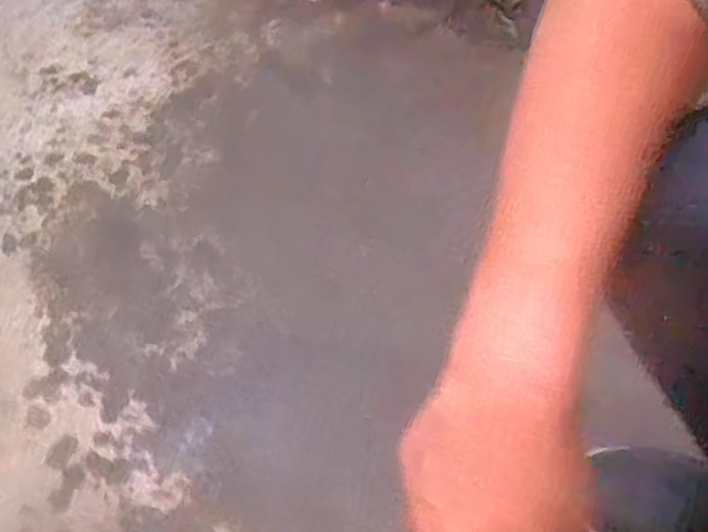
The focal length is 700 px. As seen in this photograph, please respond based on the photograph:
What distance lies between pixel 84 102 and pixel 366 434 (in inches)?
25.10

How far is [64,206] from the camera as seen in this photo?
881 millimetres

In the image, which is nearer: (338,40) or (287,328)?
(287,328)

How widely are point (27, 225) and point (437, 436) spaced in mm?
698

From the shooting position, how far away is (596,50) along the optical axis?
0.334 m

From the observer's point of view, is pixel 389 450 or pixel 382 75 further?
pixel 382 75

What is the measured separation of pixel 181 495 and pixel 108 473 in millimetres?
79

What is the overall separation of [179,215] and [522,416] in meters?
0.645

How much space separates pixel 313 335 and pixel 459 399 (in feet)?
1.457

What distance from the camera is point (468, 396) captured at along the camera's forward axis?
1.102 ft

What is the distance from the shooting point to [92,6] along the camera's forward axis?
1.104 m

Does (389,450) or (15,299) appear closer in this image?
(389,450)

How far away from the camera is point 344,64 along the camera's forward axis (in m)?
1.090

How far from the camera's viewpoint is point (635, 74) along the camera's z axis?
1.076 feet

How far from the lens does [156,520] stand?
26.37 inches

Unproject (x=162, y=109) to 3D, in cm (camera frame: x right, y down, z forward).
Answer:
(-27.8, -22.7, 98.9)

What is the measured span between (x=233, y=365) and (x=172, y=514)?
0.163 metres

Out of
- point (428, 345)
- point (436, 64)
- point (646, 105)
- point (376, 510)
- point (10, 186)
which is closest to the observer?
point (646, 105)

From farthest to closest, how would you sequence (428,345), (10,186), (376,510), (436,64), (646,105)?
(436,64), (10,186), (428,345), (376,510), (646,105)

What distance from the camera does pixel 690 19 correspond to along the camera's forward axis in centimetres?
31.2

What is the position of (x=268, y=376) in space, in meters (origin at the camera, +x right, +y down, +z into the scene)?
(-0.093, 0.118, 0.753)

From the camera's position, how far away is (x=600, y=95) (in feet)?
1.113

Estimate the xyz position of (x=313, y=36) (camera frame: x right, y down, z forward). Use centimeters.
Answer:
(-6.4, -35.6, 106.8)
